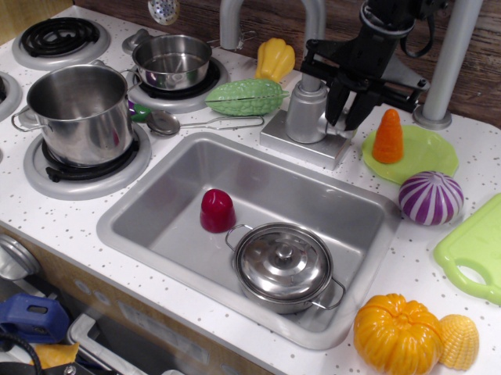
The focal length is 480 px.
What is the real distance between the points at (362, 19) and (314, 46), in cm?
5.3
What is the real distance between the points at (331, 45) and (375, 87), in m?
0.050
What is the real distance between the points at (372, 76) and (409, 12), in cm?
5.9
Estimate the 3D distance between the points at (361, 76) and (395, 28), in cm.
5.0
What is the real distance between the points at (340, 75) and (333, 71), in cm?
1.0
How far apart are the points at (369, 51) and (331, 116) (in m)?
0.076
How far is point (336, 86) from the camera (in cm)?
39.9
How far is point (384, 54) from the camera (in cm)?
36.3
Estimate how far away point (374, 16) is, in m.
0.347
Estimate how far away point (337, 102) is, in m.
0.412
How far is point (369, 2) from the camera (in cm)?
34.5
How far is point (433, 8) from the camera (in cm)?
34.0
